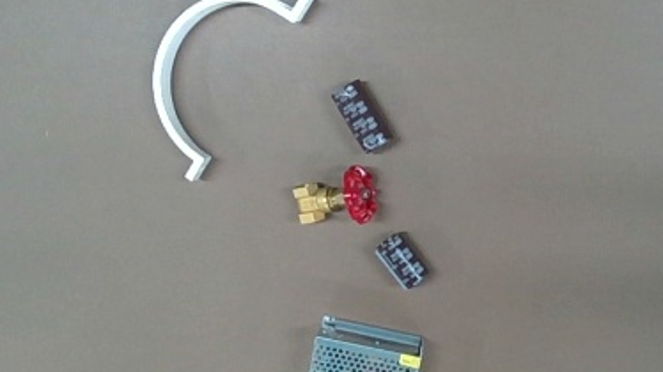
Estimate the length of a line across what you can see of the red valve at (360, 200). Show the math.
Physical span ≈ 5.2 cm
Edge pixels: (356, 165), (364, 223)
Span in pixels = sqrt((364 - 356)^2 + (223 - 165)^2) = 59 px
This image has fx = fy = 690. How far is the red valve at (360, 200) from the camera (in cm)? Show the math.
Depth = focal length * physical span / span in pixels = 690 * 5.2 / 59 = 60.8 cm
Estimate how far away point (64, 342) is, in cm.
69.4
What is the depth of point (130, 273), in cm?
67.6
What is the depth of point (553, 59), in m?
0.607
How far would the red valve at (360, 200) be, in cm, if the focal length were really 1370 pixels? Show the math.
Depth = focal length * physical span / span in pixels = 1370 * 5.2 / 59 = 120.7 cm
